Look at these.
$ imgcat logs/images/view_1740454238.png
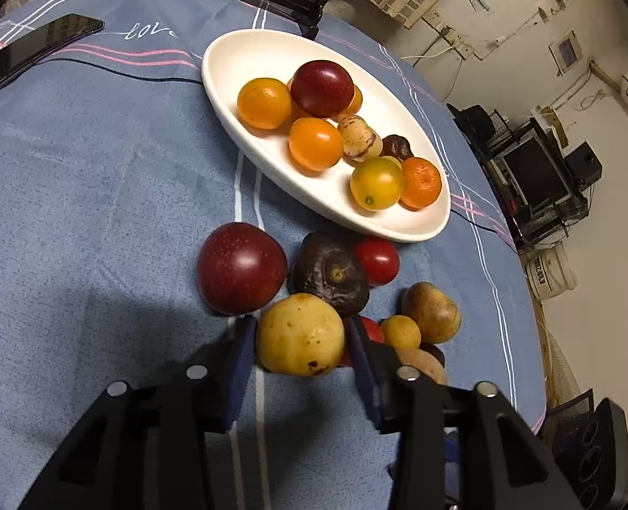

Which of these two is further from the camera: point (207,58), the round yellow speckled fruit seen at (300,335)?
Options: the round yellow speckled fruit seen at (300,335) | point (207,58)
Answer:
point (207,58)
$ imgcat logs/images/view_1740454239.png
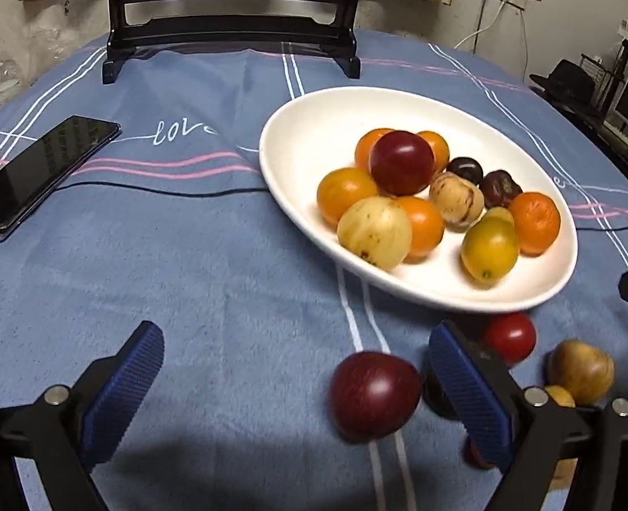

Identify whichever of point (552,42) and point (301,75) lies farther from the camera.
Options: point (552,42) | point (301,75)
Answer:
point (552,42)
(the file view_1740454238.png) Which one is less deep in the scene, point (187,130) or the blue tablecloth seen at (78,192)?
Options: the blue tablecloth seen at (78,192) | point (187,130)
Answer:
the blue tablecloth seen at (78,192)
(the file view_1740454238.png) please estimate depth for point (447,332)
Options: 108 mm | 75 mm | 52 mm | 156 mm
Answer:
156 mm
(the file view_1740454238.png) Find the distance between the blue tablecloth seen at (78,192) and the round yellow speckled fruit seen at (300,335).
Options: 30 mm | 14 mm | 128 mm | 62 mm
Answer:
128 mm
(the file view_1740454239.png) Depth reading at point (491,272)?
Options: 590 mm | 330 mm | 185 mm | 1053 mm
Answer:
185 mm
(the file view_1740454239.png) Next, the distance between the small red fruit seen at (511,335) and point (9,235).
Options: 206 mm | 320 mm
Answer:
320 mm
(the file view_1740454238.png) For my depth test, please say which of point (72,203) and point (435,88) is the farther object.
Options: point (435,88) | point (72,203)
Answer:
point (435,88)
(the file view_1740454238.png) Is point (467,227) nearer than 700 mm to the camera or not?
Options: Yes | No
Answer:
Yes
